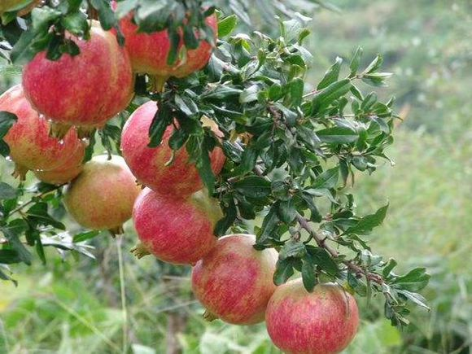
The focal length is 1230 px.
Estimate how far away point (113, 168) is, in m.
1.337
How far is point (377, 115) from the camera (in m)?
1.189
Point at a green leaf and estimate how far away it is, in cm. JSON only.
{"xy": [159, 125], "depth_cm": 105.5}
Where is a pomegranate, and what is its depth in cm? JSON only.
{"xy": [81, 84], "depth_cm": 97.5}
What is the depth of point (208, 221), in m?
1.173
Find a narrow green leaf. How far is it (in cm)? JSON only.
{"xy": [369, 222], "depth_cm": 116.8}
